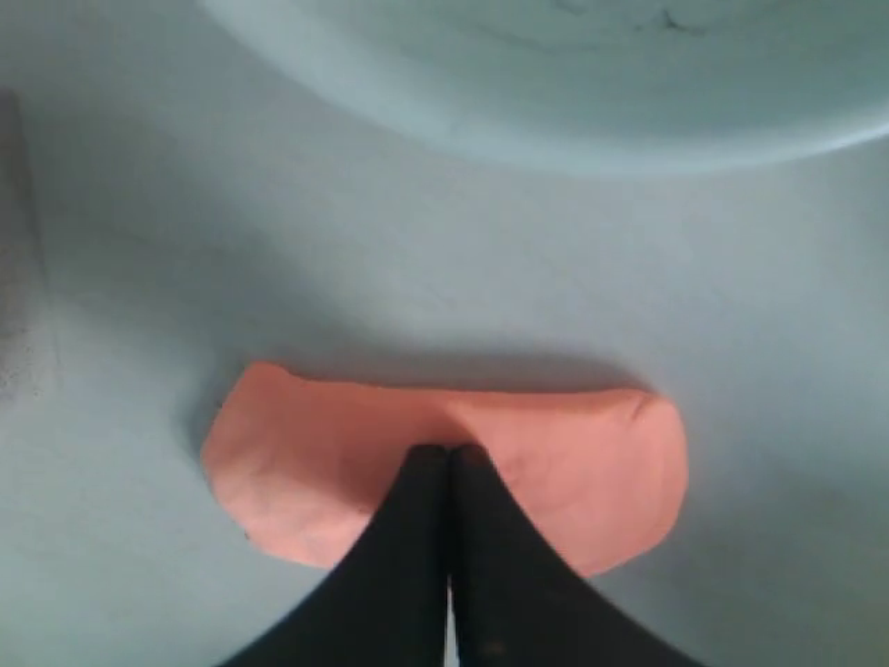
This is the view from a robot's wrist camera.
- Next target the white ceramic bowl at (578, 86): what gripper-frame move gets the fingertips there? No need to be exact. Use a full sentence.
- Seen from the gripper's frame, the fingertips reach the white ceramic bowl by moving 13 mm to the right, 70 mm up and 21 mm back.
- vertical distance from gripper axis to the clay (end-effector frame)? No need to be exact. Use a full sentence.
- In the eye-in-hand camera, the up/down gap between the gripper's aim and the clay is 3 mm up.
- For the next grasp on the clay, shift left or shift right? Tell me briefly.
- The clay lies to the gripper's left.
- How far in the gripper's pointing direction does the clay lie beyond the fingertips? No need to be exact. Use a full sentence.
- Along the gripper's pointing direction, the clay lies ahead of the fingertips by 9 mm.
